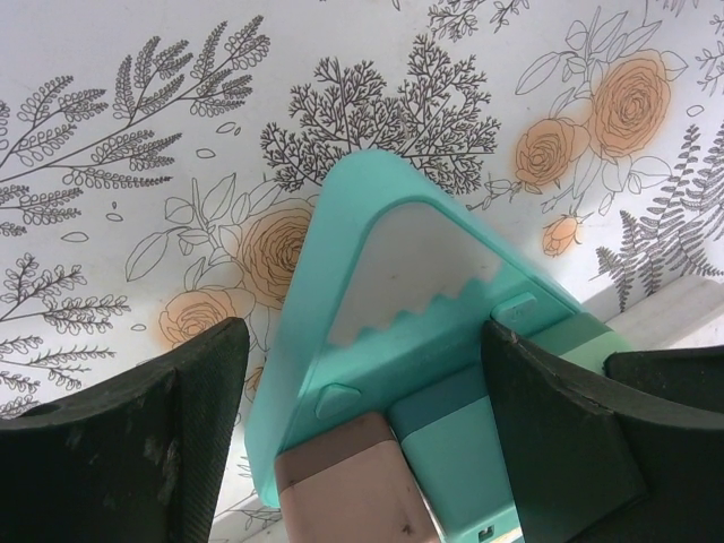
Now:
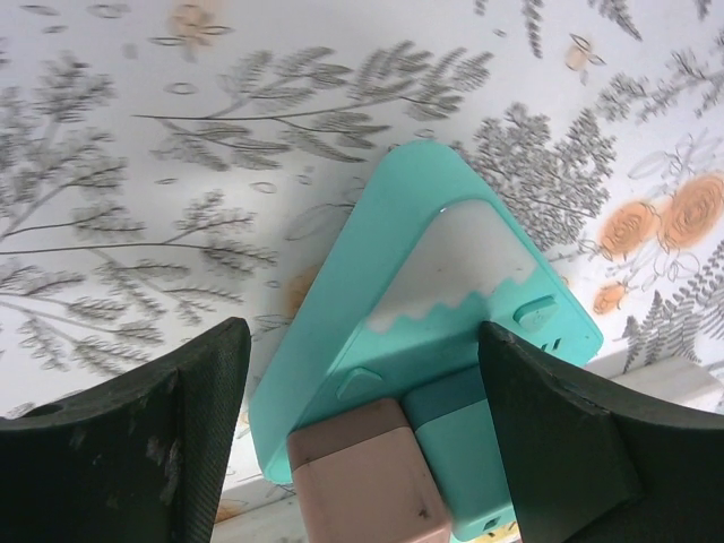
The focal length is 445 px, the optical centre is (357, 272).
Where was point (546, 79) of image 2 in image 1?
[348, 20]
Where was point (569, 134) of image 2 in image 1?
[411, 71]
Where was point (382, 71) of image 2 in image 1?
[142, 79]
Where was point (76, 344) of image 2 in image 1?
out of view
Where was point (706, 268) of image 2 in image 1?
[680, 166]
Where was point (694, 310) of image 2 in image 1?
[686, 218]
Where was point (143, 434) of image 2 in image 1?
on the gripper
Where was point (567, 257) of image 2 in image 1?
[478, 206]
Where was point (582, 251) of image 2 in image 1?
[495, 194]
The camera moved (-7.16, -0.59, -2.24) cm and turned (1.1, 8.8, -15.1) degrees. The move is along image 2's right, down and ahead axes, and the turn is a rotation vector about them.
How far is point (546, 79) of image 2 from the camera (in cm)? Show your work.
In image 1: (348, 20)
Lens distortion: small
Corrected for the turn = (348, 20) rotated by (-1.1, -8.8, 15.1) degrees = (345, 28)
Shift in x = 345 - 546 = -201 px
Pixels from centre = 345 - 357 = -12 px
Depth = (focal length · move right - pixels from centre · move ahead) / shift = (445 · (-7.16) - (-12) · (-2.24)) / (-201) = (-3186.2 - 26.88) / (-201) = -3213.08 / (-201) = 16.0 cm
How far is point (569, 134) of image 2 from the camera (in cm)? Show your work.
In image 1: (411, 71)
Lens distortion: small
Corrected for the turn = (411, 71) rotated by (-1.1, -8.8, 15.1) degrees = (391, 96)
Shift in x = 391 - 569 = -178 px
Pixels from centre = 391 - 357 = 34 px
Depth = (focal length · move right - pixels from centre · move ahead) / shift = (445 · (-7.16) - 34 · (-2.24)) / (-178) = (-3186.2 - (-76.16)) / (-178) = -3110.04 / (-178) = 17.5 cm
